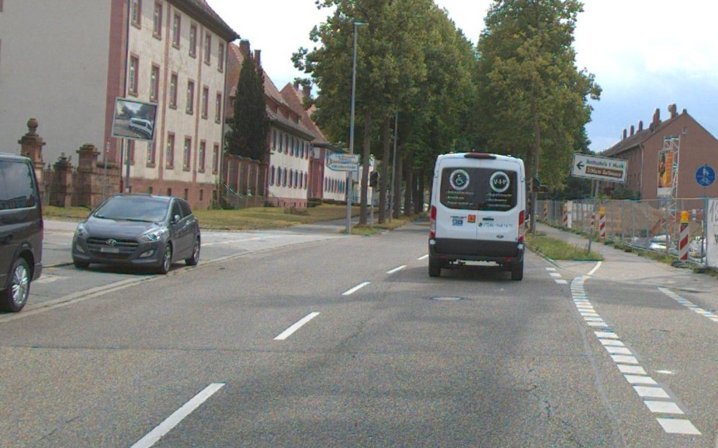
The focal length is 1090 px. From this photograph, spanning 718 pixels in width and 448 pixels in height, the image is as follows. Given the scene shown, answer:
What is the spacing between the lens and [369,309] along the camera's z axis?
51.2ft

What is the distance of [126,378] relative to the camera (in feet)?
31.1

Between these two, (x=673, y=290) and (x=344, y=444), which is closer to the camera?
(x=344, y=444)

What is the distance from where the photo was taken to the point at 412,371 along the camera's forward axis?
32.2 feet

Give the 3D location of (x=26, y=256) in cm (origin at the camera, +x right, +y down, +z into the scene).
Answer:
(-434, 41, 1497)

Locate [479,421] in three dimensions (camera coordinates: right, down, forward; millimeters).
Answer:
(845, 1328, 7658)

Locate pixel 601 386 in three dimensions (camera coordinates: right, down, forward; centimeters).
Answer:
(204, 131, 909)

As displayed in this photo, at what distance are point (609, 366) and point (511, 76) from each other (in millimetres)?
51699

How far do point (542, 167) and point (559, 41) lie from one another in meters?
7.48

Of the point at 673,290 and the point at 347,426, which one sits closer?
the point at 347,426

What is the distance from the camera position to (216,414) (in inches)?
315

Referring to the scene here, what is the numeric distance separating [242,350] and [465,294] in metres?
7.60

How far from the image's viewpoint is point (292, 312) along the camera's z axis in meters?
15.0

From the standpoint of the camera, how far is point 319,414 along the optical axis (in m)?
7.93

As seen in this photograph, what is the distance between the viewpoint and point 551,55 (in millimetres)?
59988

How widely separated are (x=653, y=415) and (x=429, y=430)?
1772 millimetres

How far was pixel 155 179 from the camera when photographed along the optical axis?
61395 mm

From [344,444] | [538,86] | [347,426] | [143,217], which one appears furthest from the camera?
[538,86]

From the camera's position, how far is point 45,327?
13.1m

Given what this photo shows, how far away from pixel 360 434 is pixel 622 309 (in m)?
10.1

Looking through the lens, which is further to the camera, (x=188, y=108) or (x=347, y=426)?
(x=188, y=108)

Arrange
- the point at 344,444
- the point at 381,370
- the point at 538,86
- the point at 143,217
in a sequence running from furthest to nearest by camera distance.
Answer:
1. the point at 538,86
2. the point at 143,217
3. the point at 381,370
4. the point at 344,444

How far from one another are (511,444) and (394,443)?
76cm
